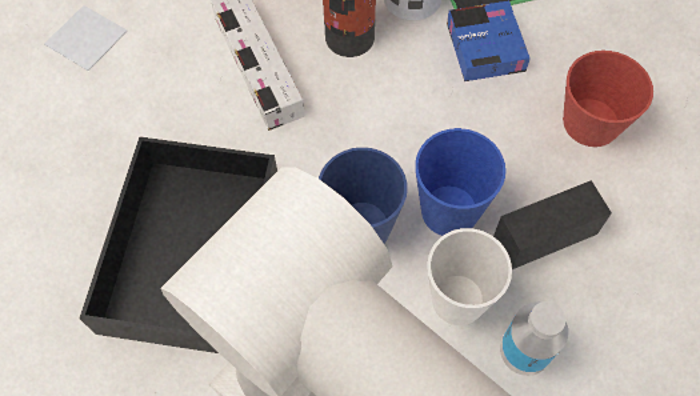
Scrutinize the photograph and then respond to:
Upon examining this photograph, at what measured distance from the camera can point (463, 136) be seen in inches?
30.68

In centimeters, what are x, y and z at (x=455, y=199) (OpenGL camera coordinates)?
(11.4, -0.1, -84.8)

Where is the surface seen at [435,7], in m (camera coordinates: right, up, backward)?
(0.104, 0.231, -0.944)

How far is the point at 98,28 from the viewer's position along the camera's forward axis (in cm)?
95.2

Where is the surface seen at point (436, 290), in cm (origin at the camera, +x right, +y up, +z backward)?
(7.8, -8.2, -71.1)

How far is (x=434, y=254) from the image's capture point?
2.399ft

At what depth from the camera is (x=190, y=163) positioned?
2.813 ft

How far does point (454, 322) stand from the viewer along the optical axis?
779 millimetres

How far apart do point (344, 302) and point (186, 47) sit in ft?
2.323

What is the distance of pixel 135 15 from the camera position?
96.3 cm

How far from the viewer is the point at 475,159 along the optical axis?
80.1 centimetres

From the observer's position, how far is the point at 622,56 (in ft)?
2.753

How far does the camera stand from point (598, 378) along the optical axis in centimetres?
76.9
